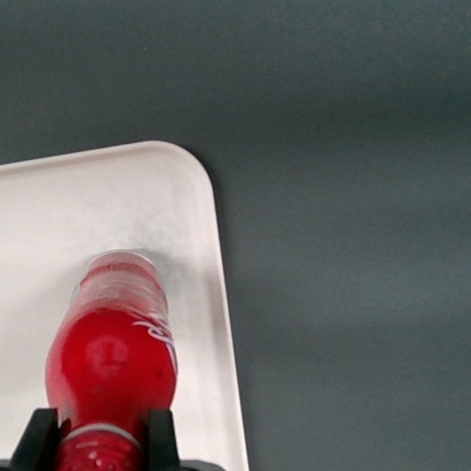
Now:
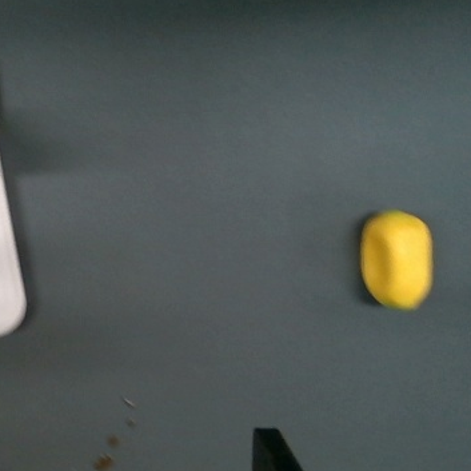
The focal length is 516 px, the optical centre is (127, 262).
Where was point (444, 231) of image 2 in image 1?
out of view
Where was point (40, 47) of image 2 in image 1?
[289, 167]
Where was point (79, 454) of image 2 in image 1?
out of view
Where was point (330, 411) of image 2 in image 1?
out of view
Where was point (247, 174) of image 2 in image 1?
out of view
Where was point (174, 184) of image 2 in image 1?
[466, 345]
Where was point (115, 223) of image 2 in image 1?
[381, 398]
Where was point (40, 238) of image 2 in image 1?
[274, 420]
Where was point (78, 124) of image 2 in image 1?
[336, 268]
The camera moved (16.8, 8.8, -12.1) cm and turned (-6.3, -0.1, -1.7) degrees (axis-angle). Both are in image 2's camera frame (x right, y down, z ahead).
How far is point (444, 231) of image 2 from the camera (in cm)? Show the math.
Match in image 1: out of view, so can't triangulate
Depth by eye ≈ 43.6 cm
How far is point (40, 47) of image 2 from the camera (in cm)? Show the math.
Match in image 1: (289, 167)
Lens distortion: small
Without the rotation = (289, 167) rotated by (6.3, 0.1, 1.7) degrees = (298, 112)
Disparity in x = 298 - 40 = 258 px
Pixels from centre = 298 - 127 = 171 px
Depth = (focal length * move right - pixels from centre * move ahead) / disparity = (516 * 16.8 - 171 * (-12.1)) / 258 = (8668.8 - (-2069.1)) / 258 = 10737.9 / 258 = 41.6 cm
